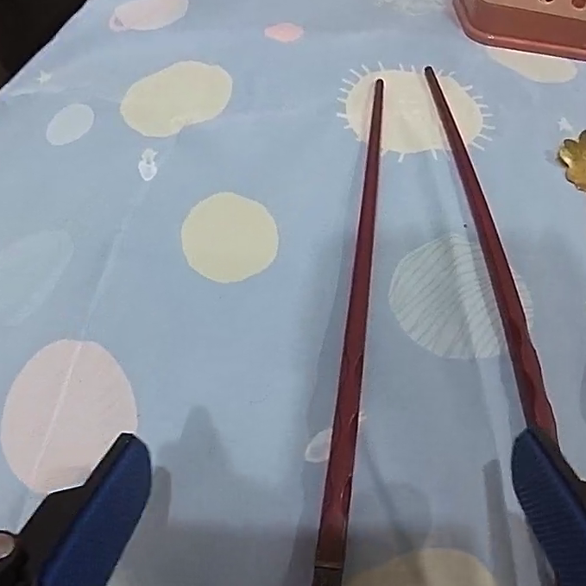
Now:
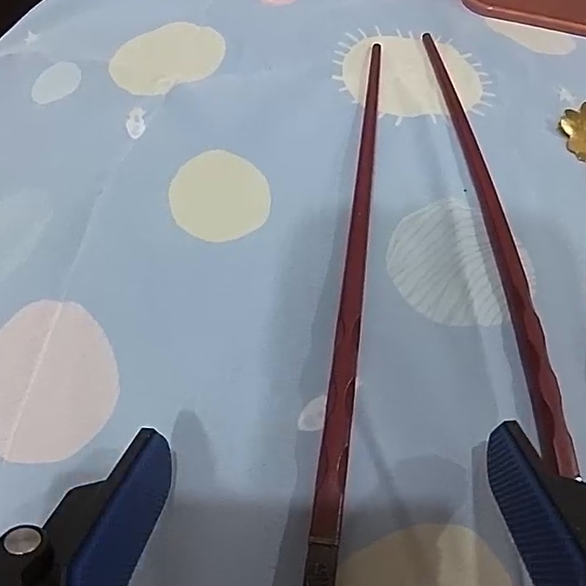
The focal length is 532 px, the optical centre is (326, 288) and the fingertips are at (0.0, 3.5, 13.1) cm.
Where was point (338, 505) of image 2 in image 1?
[342, 531]
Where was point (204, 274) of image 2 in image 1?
[216, 314]
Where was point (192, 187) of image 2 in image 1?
[202, 229]
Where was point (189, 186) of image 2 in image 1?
[200, 228]
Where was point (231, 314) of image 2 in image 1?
[241, 352]
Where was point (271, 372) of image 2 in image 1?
[279, 406]
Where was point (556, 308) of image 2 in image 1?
[552, 339]
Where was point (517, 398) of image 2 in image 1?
[513, 428]
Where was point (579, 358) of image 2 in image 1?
[575, 387]
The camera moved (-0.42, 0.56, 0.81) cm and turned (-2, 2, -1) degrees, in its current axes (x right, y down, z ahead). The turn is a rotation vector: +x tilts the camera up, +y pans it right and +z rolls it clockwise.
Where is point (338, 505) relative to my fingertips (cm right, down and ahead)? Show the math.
Same point in image 1: (342, 531)
Lens distortion: noticeable, but triangulation still works here
Corrected for the turn = (342, 531) rotated by (2, -2, 1) degrees = (319, 509)
Disparity in x = 319 - 338 = -19 px
Pixels from centre = 319 - 326 = -7 px
Depth = (focal length · move right - pixels from centre · move ahead) / disparity = (532 · (-0.42) - (-7) · 0.81) / (-19) = (-223.44 - (-5.67)) / (-19) = -217.77 / (-19) = 11.5 cm
Right of the camera ≈ 0.3 cm
Down from the camera ≈ 4.9 cm
From the fingertips = (right, down, depth) - fingertips = (0.3, 4.9, 11.5) - (0.0, 3.5, 13.1) = (0.3, 1.4, -1.6) cm
Is that point where the fingertips would close? yes
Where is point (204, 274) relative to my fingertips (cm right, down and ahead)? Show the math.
Same point in image 1: (216, 314)
Lens distortion: small
Corrected for the turn = (216, 314) rotated by (2, -2, 1) degrees = (196, 293)
Disparity in y = 293 - 274 = 19 px
Pixels from centre = 293 - 288 = 5 px
Depth = (focal length · move down - pixels from centre · move ahead) / disparity = (532 · 0.56 - 5 · 0.81) / 19 = (297.92 - 4.05) / 19 = 293.87 / 19 = 15.5 cm
Right of the camera = (x - centre x) · depth / focal length = (204 - 326) · 15.5 / 532 = -3.6 cm
Down from the camera = (y - centre y) · depth / focal length = (274 - 288) · 15.5 / 532 = -0.4 cm
From the fingertips = (right, down, depth) - fingertips = (-3.6, -0.4, 15.5) - (0.0, 3.5, 13.1) = (-3.6, -3.9, 2.4) cm
Is that point where the fingertips would close? no
